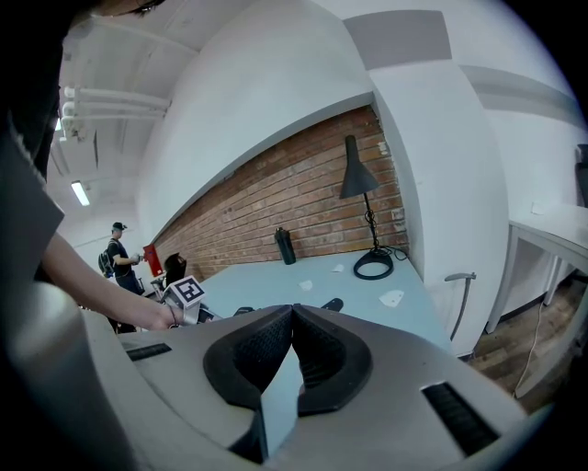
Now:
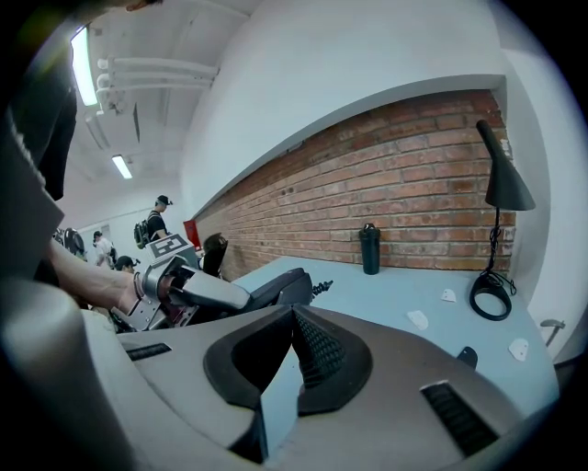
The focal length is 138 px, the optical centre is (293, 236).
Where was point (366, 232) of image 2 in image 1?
[278, 234]
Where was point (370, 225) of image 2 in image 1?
[280, 229]
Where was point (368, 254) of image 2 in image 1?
[284, 250]
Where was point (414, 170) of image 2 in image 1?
[307, 184]
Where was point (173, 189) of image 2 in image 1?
[129, 214]
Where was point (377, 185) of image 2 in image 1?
[284, 199]
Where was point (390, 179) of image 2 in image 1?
[292, 194]
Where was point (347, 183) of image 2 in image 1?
[266, 200]
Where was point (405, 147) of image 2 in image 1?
[299, 169]
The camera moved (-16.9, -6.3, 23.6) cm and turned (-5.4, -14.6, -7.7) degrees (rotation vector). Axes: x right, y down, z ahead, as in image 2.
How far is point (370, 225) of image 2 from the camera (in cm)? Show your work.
Same point in image 1: (280, 229)
Lens distortion: too large to triangulate
Estimated depth ≈ 48.7 cm
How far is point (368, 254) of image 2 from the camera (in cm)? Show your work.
Same point in image 1: (284, 250)
Lens distortion: too large to triangulate
Estimated depth ≈ 51.5 cm
